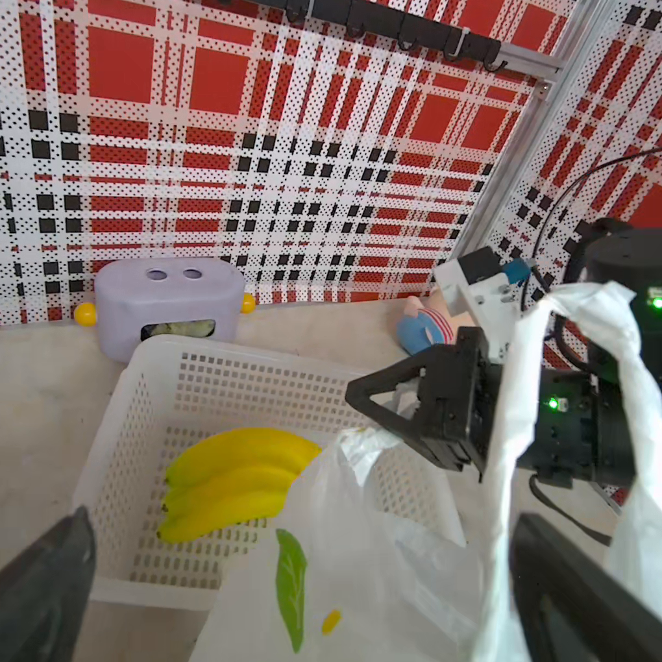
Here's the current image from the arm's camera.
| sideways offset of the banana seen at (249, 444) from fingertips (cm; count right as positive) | -4.8 |
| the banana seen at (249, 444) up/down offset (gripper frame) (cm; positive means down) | 24.6 |
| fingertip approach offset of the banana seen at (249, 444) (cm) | 27.0 |
